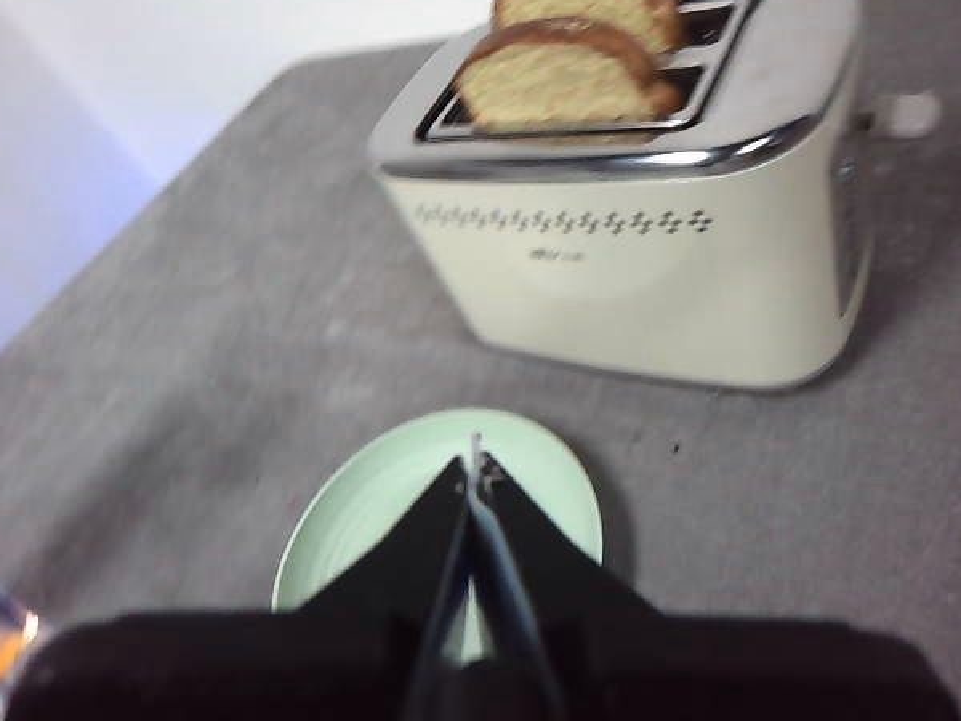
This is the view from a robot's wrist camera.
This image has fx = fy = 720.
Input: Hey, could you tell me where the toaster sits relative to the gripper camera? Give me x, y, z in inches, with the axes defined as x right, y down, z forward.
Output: (3.9, -1.6, 13.3)
